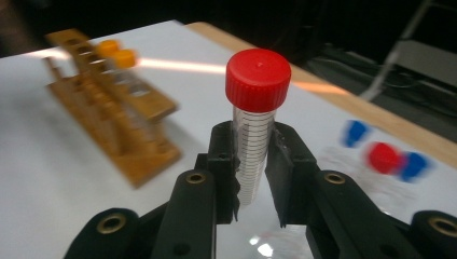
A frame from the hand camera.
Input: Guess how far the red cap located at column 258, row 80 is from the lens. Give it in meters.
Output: roughly 0.058 meters
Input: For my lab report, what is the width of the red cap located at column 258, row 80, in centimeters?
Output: roughly 1.6 centimeters
